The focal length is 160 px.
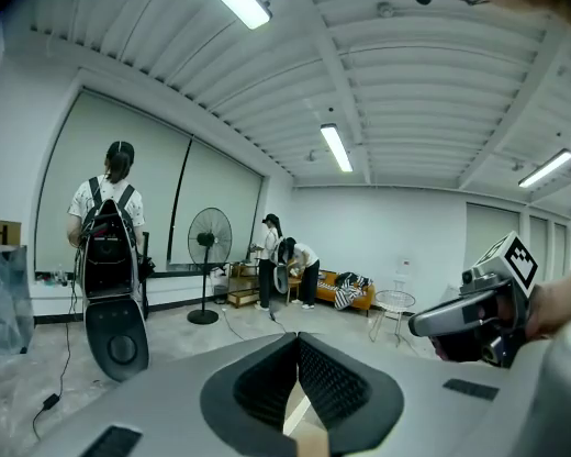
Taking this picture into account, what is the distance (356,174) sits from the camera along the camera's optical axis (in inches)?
142.57

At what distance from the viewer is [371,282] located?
313.2 cm

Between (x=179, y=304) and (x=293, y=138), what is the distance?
3.257 metres

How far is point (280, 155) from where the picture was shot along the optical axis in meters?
3.428

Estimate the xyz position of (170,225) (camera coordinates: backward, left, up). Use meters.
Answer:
(-2.221, 1.690, 0.077)

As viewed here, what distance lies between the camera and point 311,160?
269.0cm

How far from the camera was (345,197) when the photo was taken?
12.526 ft

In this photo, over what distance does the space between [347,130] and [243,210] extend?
242.4cm

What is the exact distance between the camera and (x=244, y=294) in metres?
2.654

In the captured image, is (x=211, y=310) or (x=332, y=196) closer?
(x=211, y=310)

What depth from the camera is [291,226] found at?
437.8cm

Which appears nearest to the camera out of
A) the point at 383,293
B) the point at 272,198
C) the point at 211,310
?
the point at 211,310

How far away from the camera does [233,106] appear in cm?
215.9

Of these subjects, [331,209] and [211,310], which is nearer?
[211,310]

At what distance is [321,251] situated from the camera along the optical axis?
12.700 ft

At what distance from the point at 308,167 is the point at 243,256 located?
97.99 inches

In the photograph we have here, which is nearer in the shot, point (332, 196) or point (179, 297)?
point (179, 297)

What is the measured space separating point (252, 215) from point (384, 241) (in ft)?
9.663

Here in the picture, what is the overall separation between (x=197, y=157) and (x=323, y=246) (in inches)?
123.79

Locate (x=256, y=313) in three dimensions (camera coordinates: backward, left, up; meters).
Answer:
(-2.353, 0.469, -1.311)

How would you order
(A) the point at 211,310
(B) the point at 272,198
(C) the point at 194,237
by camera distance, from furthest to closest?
1. (B) the point at 272,198
2. (A) the point at 211,310
3. (C) the point at 194,237

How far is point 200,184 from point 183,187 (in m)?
0.302

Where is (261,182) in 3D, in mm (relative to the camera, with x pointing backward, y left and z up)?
(-3845, 549, 1064)
